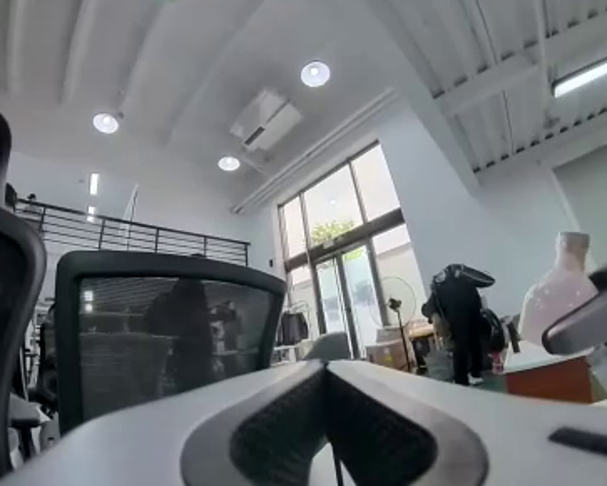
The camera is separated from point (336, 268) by 18 ft.
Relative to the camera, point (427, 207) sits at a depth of 13 ft.
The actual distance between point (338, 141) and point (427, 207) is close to 9 ft.
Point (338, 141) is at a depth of 18 ft.
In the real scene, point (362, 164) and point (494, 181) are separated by 9 ft, point to point.
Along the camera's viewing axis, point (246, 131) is 17 ft out.
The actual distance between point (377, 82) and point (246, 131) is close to 9 ft.
